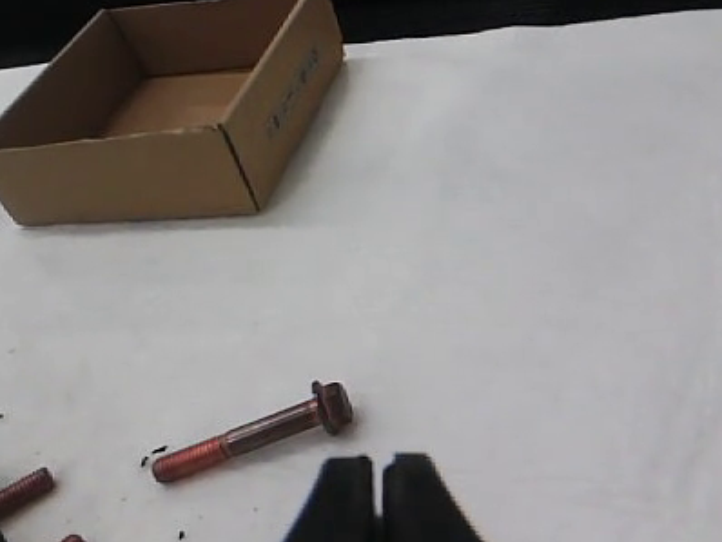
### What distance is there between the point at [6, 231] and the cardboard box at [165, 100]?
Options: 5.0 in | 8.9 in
5.0 in

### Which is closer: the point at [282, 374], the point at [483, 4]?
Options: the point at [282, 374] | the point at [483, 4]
the point at [282, 374]

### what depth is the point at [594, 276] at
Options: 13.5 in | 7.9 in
13.5 in

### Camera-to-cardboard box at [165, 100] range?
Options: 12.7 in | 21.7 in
21.7 in

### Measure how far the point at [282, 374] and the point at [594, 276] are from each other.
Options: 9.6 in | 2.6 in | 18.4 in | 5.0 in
5.0 in

